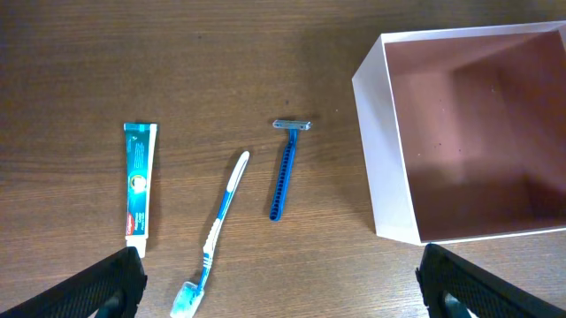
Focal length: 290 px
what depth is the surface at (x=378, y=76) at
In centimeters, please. 27.5 centimeters.
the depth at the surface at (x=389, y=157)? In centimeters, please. 26.4 centimeters.
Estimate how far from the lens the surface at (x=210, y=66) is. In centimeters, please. 34.7 centimeters.
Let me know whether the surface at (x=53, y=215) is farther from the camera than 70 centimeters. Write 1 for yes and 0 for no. 0
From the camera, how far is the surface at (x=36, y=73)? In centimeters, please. 33.3 centimeters.
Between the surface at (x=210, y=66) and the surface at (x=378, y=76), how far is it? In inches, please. 7.7 inches.
